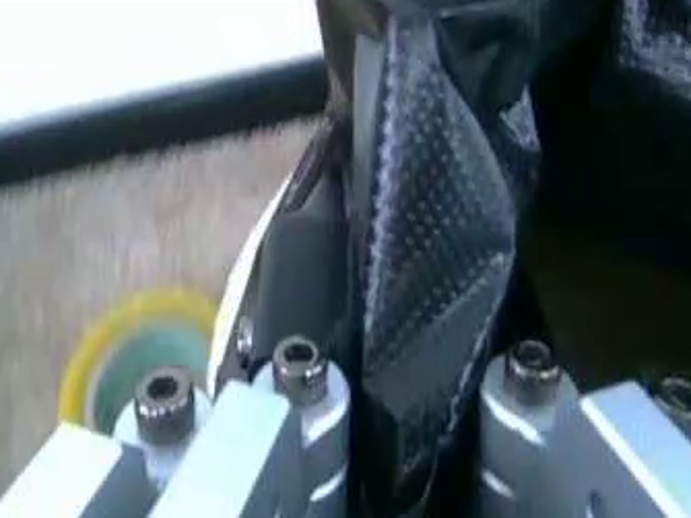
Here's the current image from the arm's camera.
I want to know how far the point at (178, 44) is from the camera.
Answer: 51 cm or so.
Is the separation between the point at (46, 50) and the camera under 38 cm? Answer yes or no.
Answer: No
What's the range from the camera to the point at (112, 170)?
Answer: It's about 55 cm away.
